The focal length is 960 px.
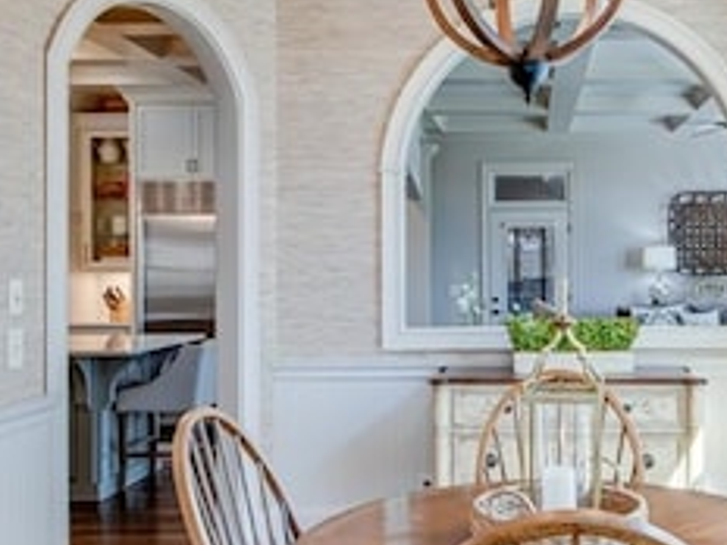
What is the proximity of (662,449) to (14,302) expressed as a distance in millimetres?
2504

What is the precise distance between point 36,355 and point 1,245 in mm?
416

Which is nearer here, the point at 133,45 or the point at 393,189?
the point at 393,189

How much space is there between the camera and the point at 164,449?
686 centimetres

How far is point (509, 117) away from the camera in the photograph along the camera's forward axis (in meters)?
9.44

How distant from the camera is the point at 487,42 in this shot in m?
2.09

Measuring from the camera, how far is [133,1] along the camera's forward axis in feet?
12.7

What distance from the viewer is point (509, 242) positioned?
33.0 ft

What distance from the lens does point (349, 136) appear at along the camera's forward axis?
14.8ft

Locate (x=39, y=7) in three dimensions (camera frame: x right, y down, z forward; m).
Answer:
(-1.06, -0.90, 3.49)

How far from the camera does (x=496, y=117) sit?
31.0 feet

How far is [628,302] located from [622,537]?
28.7 ft

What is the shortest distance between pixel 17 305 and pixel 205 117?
3.89 metres

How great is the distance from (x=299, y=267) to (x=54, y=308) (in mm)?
1257

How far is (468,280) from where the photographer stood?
33.1ft

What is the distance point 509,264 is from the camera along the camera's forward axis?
10.0m

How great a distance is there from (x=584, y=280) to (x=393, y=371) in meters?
5.70

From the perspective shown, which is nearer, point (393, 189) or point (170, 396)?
point (393, 189)

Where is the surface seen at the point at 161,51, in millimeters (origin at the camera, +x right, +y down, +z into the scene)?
(-1212, -1395, 6338)

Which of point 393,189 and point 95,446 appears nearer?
point 393,189

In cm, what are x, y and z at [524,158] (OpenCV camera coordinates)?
(173, -122, 1001)
